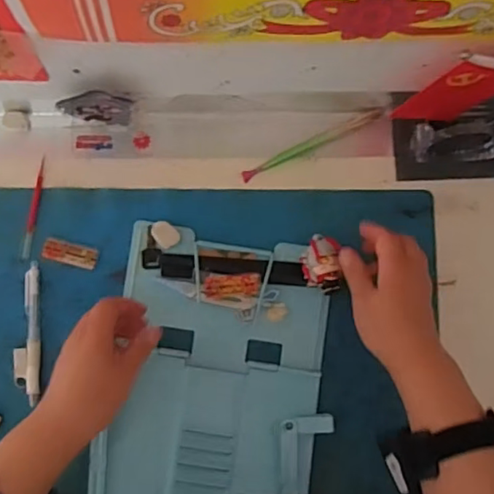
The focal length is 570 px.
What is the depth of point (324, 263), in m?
0.54
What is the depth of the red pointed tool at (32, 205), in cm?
57.2
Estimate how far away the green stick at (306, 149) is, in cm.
58.2
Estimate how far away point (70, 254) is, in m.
0.57
